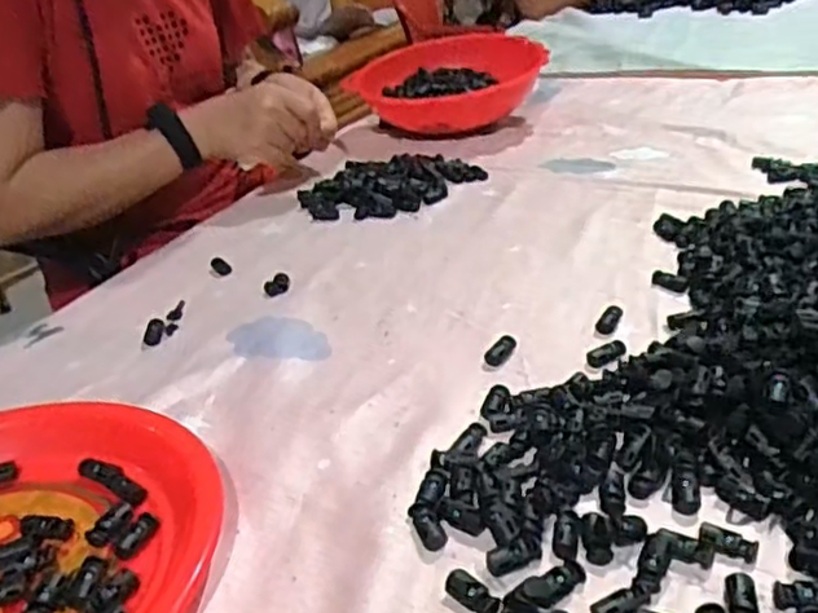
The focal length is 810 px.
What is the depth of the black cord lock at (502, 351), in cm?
57.2
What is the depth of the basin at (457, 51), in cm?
104.4
